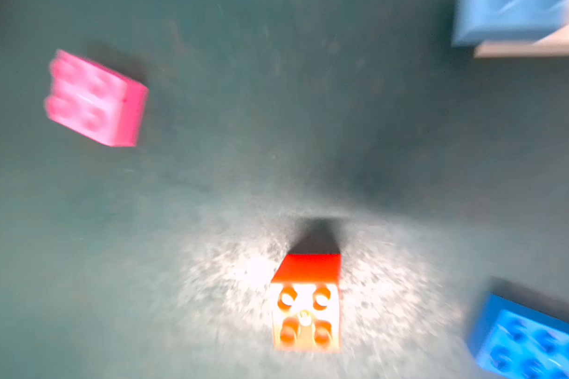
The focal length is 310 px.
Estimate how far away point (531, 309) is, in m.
0.17
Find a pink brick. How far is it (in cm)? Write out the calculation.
Pixel: (95, 102)
Endpoints: (80, 133), (109, 69)
Span in the image = sqrt((109 - 80)^2 + (133 - 69)^2) = 70 px
Physical span: about 3.5 cm
Distance = focal length * physical span / span in the image = 310 * 3.5 / 70 = 15.5 cm
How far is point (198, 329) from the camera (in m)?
0.21
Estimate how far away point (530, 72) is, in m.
0.15
